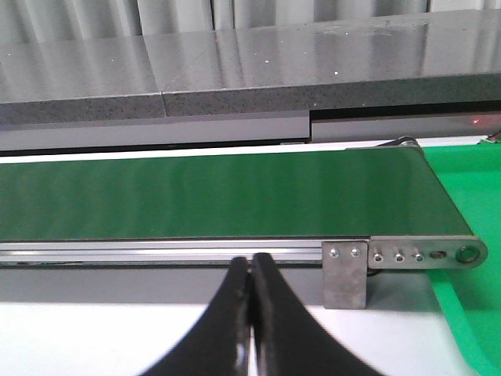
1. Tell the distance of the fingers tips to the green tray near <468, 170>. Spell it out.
forty-three centimetres
